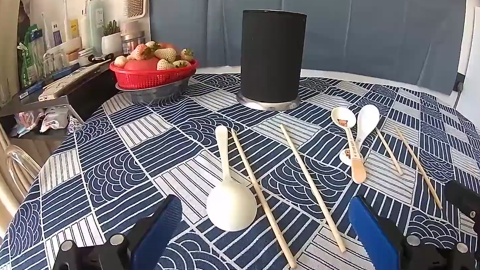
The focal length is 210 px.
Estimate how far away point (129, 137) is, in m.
0.245
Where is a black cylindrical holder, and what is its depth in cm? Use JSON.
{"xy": [272, 58], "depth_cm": 29.5}
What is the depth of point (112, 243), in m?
0.056
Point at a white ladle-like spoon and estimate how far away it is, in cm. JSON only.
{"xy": [230, 205], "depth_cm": 15.2}
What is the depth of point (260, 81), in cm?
31.7
